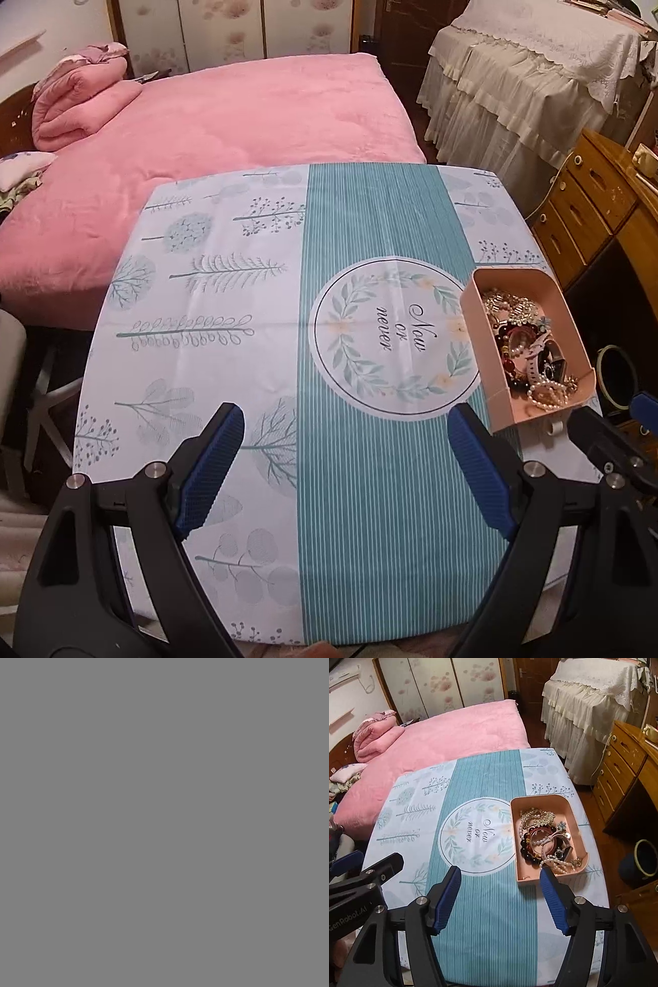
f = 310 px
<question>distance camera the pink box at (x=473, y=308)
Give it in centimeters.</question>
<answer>About 31.5 cm.</answer>
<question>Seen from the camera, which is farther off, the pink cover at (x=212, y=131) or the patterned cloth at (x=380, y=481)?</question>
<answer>The pink cover.</answer>
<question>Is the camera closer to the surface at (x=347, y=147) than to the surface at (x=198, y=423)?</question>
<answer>No.</answer>
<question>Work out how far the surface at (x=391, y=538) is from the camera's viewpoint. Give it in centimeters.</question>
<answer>About 23.5 cm.</answer>
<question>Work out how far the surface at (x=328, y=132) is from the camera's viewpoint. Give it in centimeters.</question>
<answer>About 77.3 cm.</answer>
